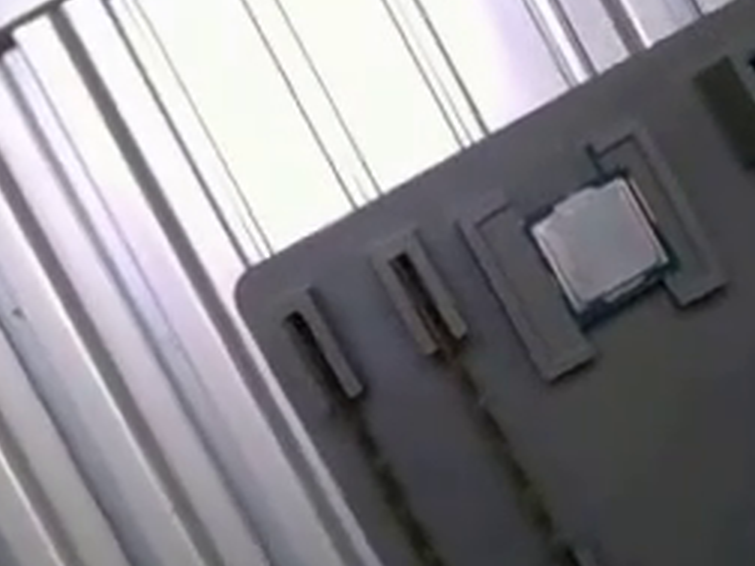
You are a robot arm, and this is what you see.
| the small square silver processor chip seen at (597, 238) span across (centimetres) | 3 |
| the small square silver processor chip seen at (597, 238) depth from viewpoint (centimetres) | 36 |
